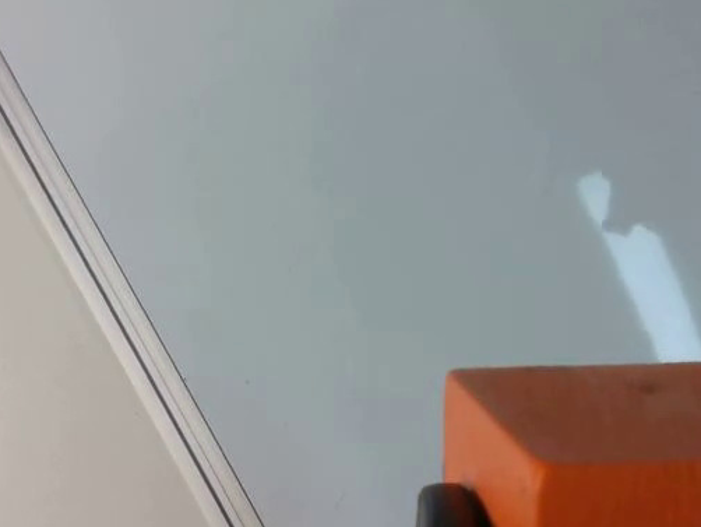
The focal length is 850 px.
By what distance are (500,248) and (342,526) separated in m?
0.12

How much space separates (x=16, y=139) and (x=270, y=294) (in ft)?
0.39

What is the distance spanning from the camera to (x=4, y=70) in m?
0.34

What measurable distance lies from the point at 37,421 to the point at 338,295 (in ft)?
0.41

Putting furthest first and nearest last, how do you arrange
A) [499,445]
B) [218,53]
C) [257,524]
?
[218,53]
[257,524]
[499,445]

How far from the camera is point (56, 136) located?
0.34 meters

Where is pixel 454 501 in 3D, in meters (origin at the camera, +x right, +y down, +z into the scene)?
(0.013, 0.030, 0.106)

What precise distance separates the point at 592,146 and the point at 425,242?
0.246ft

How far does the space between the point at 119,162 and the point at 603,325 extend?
0.646ft

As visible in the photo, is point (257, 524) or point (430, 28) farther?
point (430, 28)

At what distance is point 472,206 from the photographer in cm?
33.4

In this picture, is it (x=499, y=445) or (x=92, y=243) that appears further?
(x=92, y=243)

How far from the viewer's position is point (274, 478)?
1.041 ft

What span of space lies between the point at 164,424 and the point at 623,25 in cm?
23.6

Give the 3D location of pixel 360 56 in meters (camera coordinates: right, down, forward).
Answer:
(0.004, -0.082, 0.344)

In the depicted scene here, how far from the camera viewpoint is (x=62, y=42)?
13.59 inches

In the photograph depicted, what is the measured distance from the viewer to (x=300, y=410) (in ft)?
1.05

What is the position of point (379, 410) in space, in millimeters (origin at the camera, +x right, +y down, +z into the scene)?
(11, 55, 321)

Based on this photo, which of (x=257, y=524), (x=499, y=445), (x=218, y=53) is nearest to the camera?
(x=499, y=445)

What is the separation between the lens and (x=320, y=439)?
0.32 meters

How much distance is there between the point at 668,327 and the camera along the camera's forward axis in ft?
1.07

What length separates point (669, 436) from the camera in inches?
3.96

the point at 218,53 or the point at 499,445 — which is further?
the point at 218,53
